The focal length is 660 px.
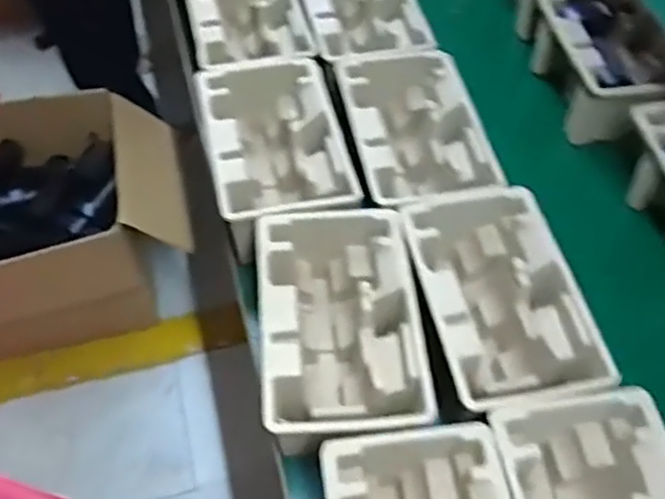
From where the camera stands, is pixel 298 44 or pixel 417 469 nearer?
pixel 417 469

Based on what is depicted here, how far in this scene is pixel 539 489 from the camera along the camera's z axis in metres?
0.63

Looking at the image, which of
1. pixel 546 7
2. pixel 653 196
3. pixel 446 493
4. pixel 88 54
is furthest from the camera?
pixel 88 54

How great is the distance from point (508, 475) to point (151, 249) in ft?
3.88

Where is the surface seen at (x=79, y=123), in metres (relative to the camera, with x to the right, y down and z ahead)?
(-0.586, -0.293, 1.532)

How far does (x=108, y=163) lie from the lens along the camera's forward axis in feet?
4.58

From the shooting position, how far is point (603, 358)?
58.3cm

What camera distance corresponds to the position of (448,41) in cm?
97.9

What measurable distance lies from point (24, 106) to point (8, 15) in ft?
2.38

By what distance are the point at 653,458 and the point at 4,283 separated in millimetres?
1224

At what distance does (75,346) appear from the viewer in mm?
1451

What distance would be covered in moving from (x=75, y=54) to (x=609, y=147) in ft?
3.94

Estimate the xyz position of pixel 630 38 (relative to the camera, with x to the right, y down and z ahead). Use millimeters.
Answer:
(394, -279, 871)

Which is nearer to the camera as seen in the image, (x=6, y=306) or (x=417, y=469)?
(x=417, y=469)

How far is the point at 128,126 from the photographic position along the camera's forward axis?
1.32m

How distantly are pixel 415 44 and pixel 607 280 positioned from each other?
0.39 metres

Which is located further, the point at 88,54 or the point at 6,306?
the point at 88,54

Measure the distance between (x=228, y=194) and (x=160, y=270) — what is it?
0.94 metres

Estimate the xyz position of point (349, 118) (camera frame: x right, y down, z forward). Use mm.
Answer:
(20, -150, 754)

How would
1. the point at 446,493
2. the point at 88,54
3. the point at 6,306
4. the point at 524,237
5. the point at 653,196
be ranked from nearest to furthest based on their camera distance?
the point at 446,493 → the point at 524,237 → the point at 653,196 → the point at 6,306 → the point at 88,54

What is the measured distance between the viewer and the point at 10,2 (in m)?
2.00

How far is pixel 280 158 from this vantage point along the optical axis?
32.08 inches

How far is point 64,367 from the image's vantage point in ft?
4.82
